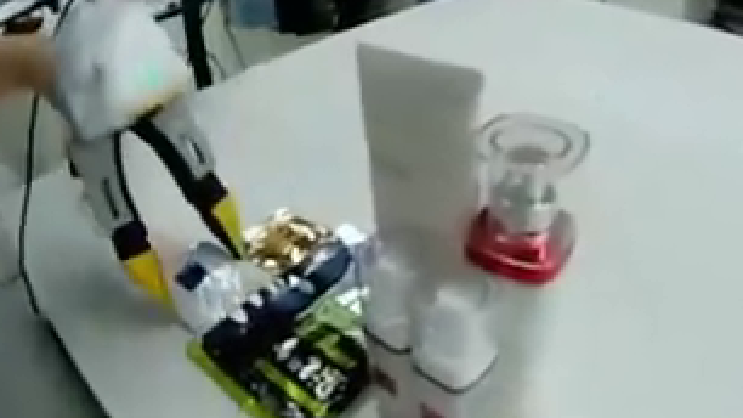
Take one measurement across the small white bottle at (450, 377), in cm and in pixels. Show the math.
Physical span: about 3.0 cm
Edge pixels: (413, 377), (489, 377)
Span in the image = 489 - 413 = 76 px
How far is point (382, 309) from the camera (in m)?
0.20
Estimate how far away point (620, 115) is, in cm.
56.2
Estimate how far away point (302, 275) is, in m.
0.35
